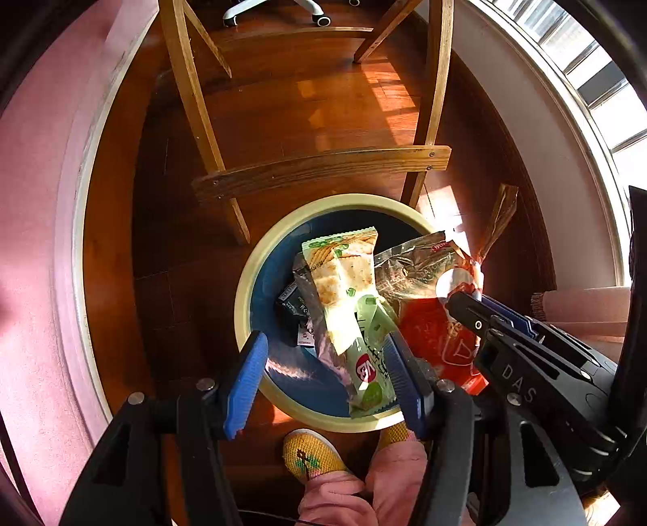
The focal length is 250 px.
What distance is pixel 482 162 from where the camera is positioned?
530 millimetres

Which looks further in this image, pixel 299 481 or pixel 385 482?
pixel 299 481

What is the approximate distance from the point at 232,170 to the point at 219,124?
0.32 meters

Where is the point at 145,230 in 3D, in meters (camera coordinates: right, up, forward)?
(-0.412, 0.101, 0.464)

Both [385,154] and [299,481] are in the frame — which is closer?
[385,154]

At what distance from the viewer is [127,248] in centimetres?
30.3

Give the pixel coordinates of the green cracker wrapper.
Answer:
(344,283)

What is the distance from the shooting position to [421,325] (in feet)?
0.54

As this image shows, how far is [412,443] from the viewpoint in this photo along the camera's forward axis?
1.238 feet

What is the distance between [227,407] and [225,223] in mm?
464

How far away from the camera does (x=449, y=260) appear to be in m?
0.16

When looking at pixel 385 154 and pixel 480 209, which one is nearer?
pixel 385 154

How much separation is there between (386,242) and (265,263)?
0.15m

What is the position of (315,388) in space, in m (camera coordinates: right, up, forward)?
(-0.009, -0.140, 0.281)

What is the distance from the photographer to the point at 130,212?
0.32 metres

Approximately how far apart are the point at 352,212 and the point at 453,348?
164 mm

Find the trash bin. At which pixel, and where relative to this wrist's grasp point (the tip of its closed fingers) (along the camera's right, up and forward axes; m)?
[251, 283], offset (-0.067, 0.026, 0.096)

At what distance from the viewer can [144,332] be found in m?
0.45

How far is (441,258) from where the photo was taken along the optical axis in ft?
0.54
